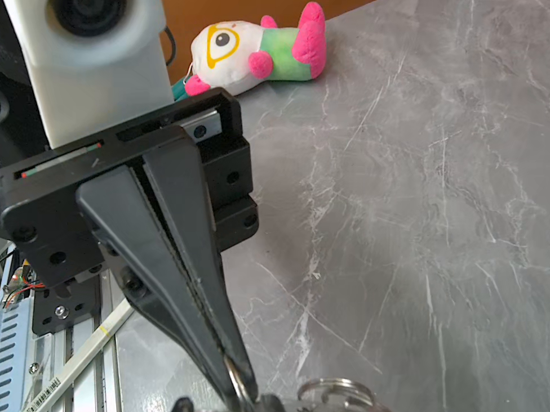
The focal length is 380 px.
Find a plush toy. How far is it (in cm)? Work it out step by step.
Location: (244, 52)
Opposite edges: (192, 64), (325, 38)
Size in pixels = √((325 - 192)² + (64 - 38)²) = 136 px
True size ≈ 17.8 cm
Depth = focal length · true size / size in pixels = 380 · 17.8 / 136 = 49.7 cm
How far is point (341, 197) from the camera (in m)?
0.397
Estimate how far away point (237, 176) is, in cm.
17.3
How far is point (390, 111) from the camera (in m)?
0.458
